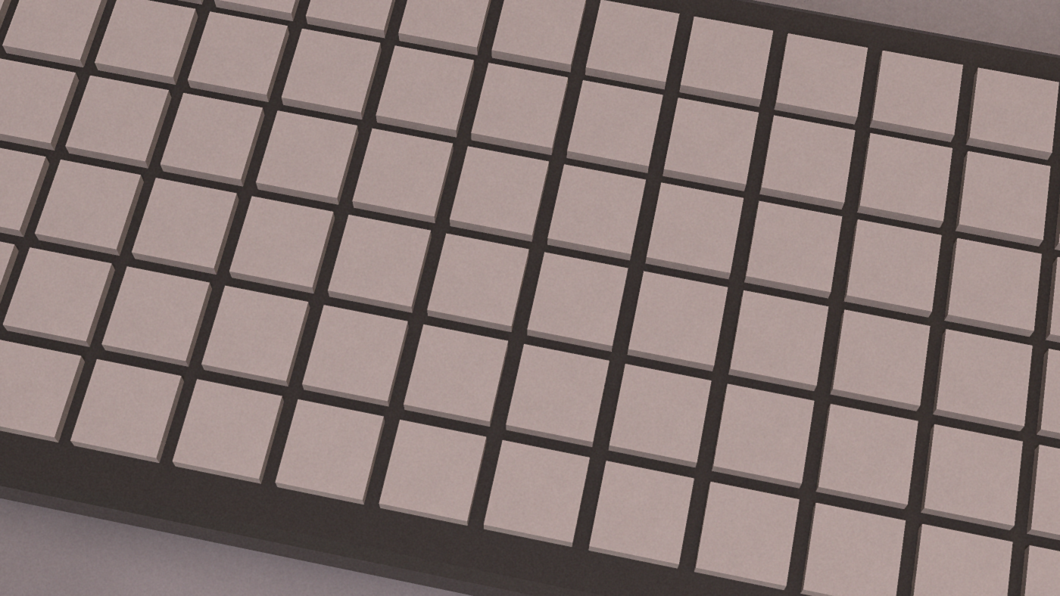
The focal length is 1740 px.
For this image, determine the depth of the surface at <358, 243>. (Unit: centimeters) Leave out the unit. 32.8
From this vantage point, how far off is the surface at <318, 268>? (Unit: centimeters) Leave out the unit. 32.7
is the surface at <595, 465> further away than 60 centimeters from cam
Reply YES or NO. NO
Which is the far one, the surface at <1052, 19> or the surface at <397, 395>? surface at <1052, 19>
